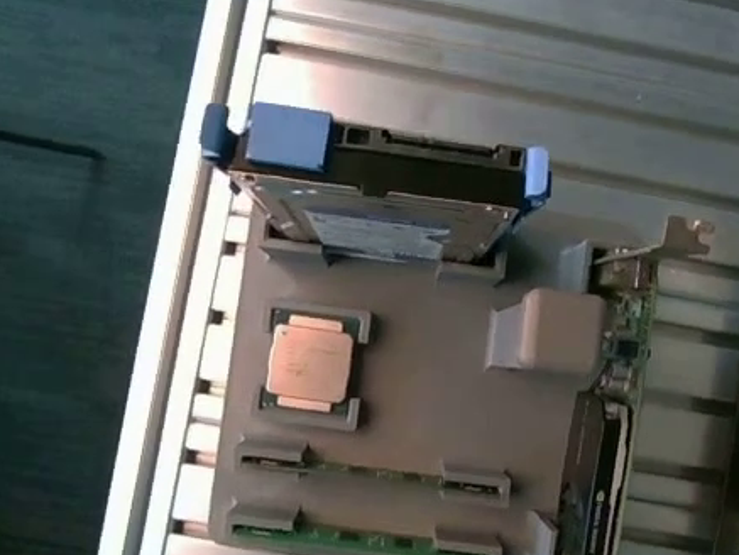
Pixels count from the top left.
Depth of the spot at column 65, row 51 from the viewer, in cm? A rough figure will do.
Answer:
134 cm
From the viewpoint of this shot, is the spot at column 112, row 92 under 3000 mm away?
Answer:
yes
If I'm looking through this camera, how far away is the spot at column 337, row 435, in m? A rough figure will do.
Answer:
0.37 m
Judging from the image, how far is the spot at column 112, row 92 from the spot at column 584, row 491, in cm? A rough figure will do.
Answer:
126 cm
